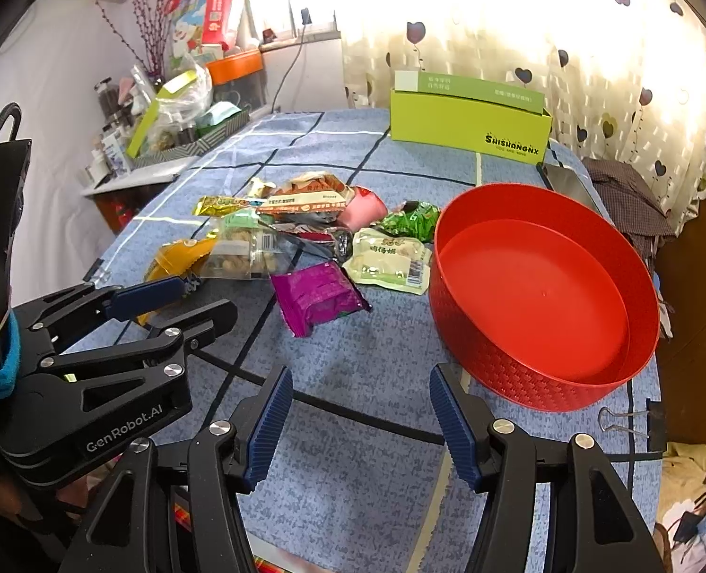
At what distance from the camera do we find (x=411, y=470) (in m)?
0.15

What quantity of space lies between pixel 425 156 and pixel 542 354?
0.33 meters

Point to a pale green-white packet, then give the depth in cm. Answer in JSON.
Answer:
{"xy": [392, 261], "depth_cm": 23.6}

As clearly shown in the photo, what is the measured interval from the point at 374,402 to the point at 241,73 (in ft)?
2.90

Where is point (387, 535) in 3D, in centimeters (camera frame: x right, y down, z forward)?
(1.9, 14.5, 12.2)

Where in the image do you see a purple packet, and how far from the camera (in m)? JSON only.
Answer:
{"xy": [316, 296], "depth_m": 0.210}

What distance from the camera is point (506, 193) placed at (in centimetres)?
24.9

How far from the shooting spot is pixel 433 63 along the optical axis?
1.729 ft

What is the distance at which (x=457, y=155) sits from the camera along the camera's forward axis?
1.309ft

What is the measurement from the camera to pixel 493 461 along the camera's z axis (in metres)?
0.06

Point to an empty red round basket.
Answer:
(512, 351)

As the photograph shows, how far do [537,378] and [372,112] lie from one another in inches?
23.87

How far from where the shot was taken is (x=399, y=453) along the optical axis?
157 mm

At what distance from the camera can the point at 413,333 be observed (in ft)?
0.70

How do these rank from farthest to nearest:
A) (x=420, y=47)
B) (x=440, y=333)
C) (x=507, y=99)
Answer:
(x=420, y=47), (x=507, y=99), (x=440, y=333)

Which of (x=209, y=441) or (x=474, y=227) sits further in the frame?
(x=474, y=227)

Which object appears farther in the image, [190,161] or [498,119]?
[190,161]

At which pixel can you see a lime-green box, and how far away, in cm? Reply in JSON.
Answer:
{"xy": [470, 115], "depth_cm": 36.5}

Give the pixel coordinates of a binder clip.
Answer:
[619, 419]

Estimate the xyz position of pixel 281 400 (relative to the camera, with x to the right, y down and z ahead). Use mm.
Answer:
(-26, 41, 98)

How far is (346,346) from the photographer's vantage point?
0.698 feet

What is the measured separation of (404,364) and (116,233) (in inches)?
49.89
